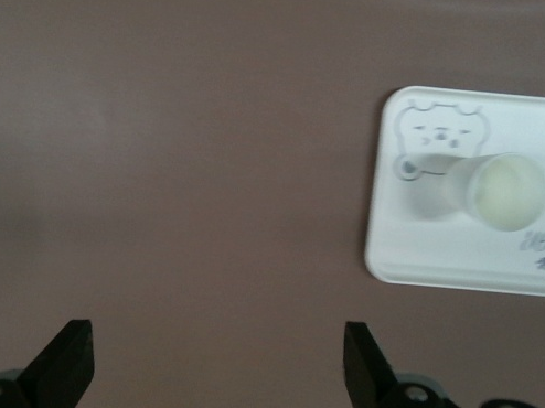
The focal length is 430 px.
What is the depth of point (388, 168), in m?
0.479
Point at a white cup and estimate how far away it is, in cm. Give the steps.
Location: (502, 190)
Edges: (497, 154), (497, 228)
Span in pixels = 228 − 154 = 74 px
Physical span ≈ 7.7 cm
Distance from the camera = focal length × physical span / span in pixels = 430 × 7.7 / 74 = 44.7 cm
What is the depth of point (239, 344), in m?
0.509
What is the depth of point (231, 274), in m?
0.500
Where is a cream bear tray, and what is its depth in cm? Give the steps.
Location: (424, 242)
Edges: (479, 289), (496, 94)
Span in pixels = √((496 − 479)² + (289 − 94)²) = 196 px
Physical span ≈ 22.1 cm
Distance from the camera = focal length × physical span / span in pixels = 430 × 22.1 / 196 = 48.5 cm
